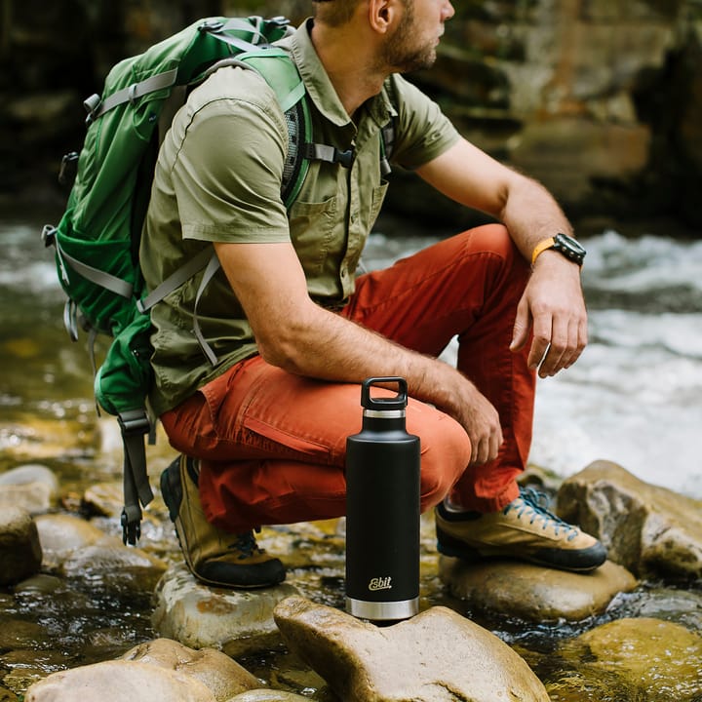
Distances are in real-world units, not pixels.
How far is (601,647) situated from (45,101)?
14.8m

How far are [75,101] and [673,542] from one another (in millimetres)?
14430

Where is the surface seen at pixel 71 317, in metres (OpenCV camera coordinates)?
(-0.87, -0.10, 3.18)

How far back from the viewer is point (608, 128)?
11.5 m

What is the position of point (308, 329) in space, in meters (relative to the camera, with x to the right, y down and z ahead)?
(-0.11, -0.06, 2.65)

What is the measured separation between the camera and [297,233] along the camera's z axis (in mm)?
2947

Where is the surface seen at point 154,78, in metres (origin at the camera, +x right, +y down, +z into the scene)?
(-0.55, -0.76, 2.87)

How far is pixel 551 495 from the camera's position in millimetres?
4230

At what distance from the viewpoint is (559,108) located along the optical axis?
439 inches

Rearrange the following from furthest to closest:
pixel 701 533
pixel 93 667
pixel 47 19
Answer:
pixel 47 19, pixel 701 533, pixel 93 667

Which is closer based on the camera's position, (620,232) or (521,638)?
(521,638)

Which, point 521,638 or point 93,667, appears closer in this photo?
point 93,667

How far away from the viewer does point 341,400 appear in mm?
2709

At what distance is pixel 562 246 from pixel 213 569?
1409mm

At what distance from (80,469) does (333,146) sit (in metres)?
2.22

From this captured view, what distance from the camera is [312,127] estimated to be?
9.47ft

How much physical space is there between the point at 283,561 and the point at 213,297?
3.65ft

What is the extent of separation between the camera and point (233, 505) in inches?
118

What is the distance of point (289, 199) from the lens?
9.37 feet

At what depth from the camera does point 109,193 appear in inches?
117

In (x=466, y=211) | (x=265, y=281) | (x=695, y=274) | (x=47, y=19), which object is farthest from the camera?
(x=47, y=19)

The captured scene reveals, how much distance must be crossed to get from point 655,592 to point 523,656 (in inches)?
26.7

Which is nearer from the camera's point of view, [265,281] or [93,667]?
[93,667]
